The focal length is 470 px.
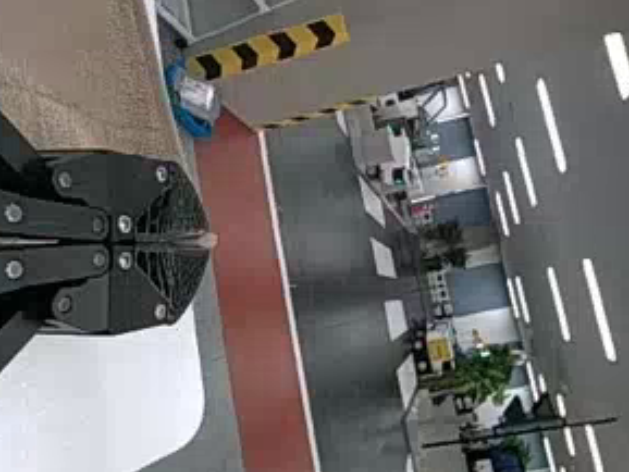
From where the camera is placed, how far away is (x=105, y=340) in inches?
12.73

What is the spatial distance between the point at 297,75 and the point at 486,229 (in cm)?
1025.5

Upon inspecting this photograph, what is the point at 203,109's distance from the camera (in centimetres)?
213.4

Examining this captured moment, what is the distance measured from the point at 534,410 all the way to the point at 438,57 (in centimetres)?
494.3

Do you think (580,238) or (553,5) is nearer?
(553,5)

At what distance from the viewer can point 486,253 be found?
11.545m

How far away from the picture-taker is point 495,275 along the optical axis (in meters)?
11.755

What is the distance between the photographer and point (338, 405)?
11.597 ft

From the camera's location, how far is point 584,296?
603.2 cm

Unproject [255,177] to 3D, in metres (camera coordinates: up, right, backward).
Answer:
(0.365, -0.355, -3.002)

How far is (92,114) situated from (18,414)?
0.204m

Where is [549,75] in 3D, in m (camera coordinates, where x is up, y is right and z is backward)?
(2.004, 2.916, -5.569)

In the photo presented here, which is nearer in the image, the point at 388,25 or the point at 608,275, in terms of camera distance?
the point at 388,25

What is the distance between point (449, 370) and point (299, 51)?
724.8 centimetres

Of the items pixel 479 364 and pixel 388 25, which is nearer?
pixel 388 25

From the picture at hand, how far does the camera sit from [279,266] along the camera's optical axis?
3.031 metres

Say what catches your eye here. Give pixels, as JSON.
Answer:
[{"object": "towel", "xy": [70, 68]}]

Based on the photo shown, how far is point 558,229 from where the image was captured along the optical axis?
22.145 feet
